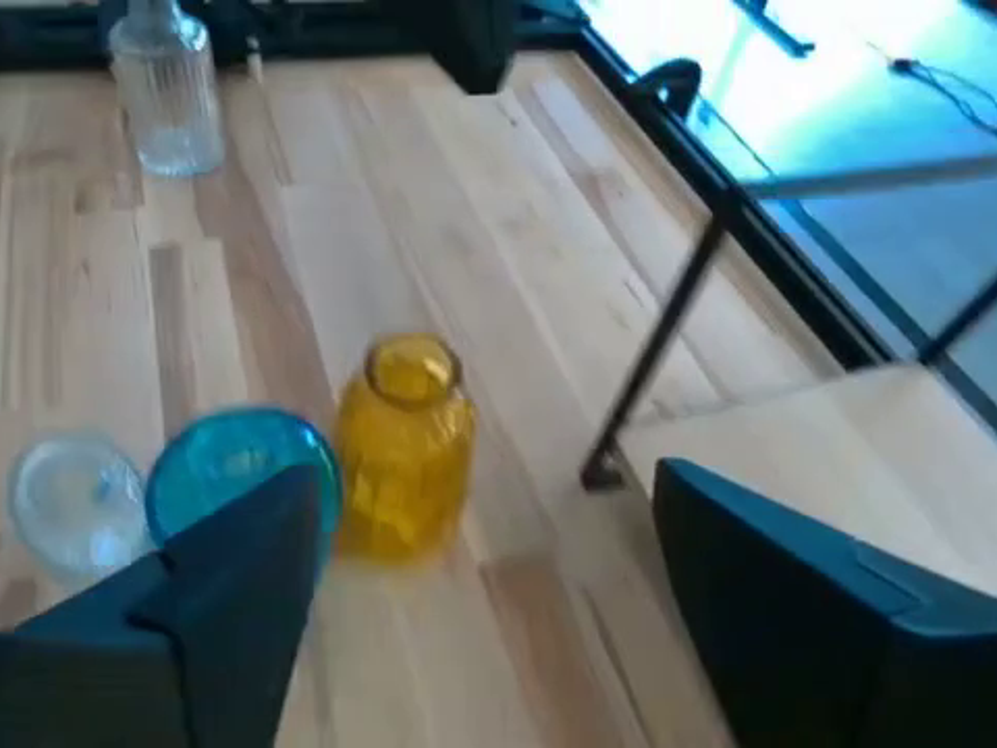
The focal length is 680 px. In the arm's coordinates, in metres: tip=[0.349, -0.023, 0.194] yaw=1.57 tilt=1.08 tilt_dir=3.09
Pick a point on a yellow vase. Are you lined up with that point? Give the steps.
Yellow vase: at (406, 408)
Where the gripper would land if lowered straight down: below the picture
Error right in the picture ≈ -0.009 m
Error up in the picture ≈ 0.093 m
Picture right, in the arm's axes = (cos(yaw), sin(yaw)) = (cos(1.57), sin(1.57)) = (0.001, 1.000)
Picture up, in the arm's axes = (-sin(yaw), cos(yaw)) = (-1.000, 0.001)
Move = error right × picture right + error up × picture up = -0.009 × (0.001, 1.000) + 0.093 × (-1.000, 0.001) = (-0.093, -0.009) m
New position = tip + move = (0.349, -0.023) + (-0.093, -0.009) = (0.256, -0.032) m
Distance to move = √((-0.093)² + (-0.009)²) = 0.093 m
Lined up (within 0.02 m)? 0.093 ≥ 0.02, so no
